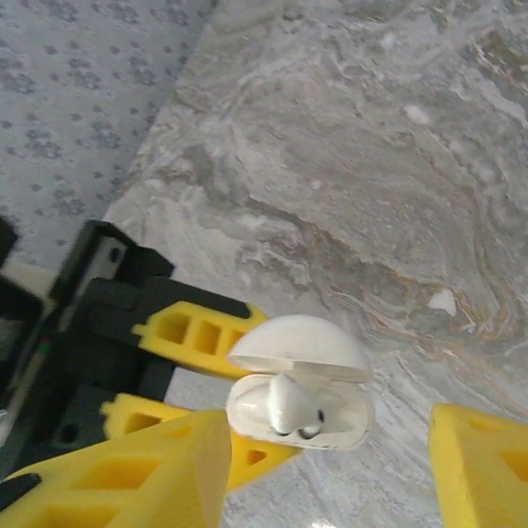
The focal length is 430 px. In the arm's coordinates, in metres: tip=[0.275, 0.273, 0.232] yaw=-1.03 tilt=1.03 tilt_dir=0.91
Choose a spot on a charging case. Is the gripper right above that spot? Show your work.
Charging case: pixel (309, 349)
Where the gripper would land: (511, 459)
Gap right in the image: about -0.022 m
Gap up in the image: about 0.026 m
Image right, in the arm's axes = (cos(yaw), sin(yaw)) = (cos(-1.03), sin(-1.03)) = (0.515, -0.857)
Image up, in the arm's axes = (-sin(yaw), cos(yaw)) = (0.857, 0.515)
Move = gap right * image right + gap up * image up = -0.022 * (0.515, -0.857) + 0.026 * (0.857, 0.515) = (0.011, 0.032) m
New position = tip + move = (0.275, 0.273) + (0.011, 0.032) = (0.286, 0.305) m
Length of the move = sqrt(0.011^2 + 0.032^2) = 0.034 m
Lined up (within 0.02 m)? 0.034 >= 0.02, so no
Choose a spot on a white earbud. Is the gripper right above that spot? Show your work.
White earbud: pixel (293, 409)
Where the gripper would land: (511, 459)
Gap right in the image: about -0.026 m
Gap up in the image: about 0.009 m
Image right, in the arm's axes = (cos(yaw), sin(yaw)) = (cos(-1.03), sin(-1.03)) = (0.515, -0.857)
Image up, in the arm's axes = (-sin(yaw), cos(yaw)) = (0.857, 0.515)
Move = gap right * image right + gap up * image up = -0.026 * (0.515, -0.857) + 0.009 * (0.857, 0.515) = (-0.006, 0.027) m
New position = tip + move = (0.275, 0.273) + (-0.006, 0.027) = (0.269, 0.300) m
Length of the move = sqrt((-0.006)^2 + 0.027^2) = 0.028 m
Lined up (within 0.02 m)? 0.028 >= 0.02, so no
